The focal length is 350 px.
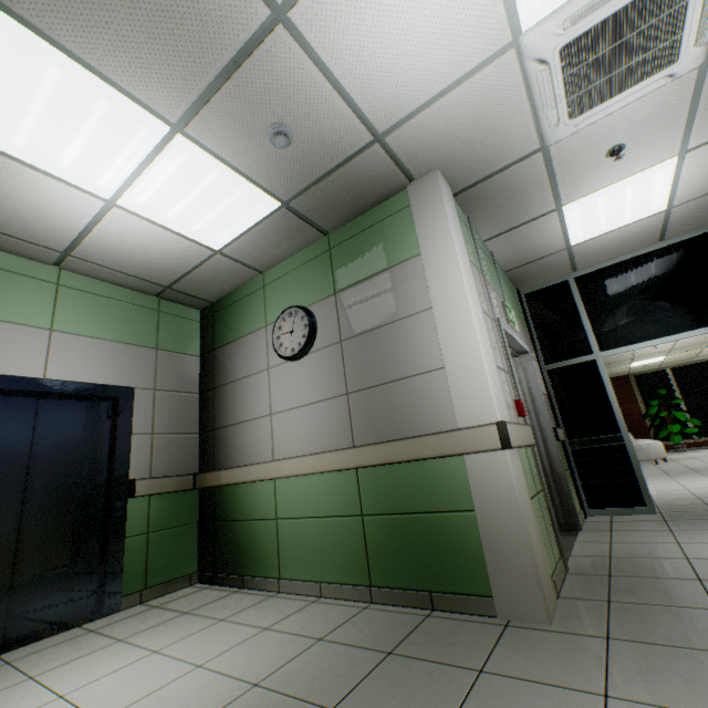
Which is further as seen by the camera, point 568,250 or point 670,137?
point 568,250

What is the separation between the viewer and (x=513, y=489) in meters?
2.23

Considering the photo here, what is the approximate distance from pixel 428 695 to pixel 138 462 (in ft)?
11.2

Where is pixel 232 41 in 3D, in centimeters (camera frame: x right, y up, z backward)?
(-67, 173, -196)

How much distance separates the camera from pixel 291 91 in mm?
2250

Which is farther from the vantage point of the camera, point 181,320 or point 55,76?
point 181,320

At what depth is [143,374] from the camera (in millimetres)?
4023

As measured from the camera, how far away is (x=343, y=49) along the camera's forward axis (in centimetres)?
206

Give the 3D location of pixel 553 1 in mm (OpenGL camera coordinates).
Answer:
(1110, 1960, -1969)

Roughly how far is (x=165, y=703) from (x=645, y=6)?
4.50 meters

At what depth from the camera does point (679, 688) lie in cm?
139

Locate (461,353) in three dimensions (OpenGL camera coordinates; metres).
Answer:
(0.79, 0.00, -2.59)

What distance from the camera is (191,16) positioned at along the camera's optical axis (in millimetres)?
1830

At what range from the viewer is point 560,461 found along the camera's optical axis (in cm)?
415

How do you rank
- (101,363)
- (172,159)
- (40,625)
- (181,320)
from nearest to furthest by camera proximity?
(172,159) < (40,625) < (101,363) < (181,320)

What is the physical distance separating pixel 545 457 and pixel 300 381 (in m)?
3.06

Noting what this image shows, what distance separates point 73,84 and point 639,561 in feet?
16.7

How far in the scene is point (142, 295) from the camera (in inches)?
168

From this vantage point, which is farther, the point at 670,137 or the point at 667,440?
the point at 667,440

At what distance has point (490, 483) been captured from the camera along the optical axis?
2318 mm

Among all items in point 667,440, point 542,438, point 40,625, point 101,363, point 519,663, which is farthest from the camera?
point 667,440

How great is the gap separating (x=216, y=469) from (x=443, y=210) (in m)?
3.59

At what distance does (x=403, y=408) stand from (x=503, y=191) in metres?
2.31
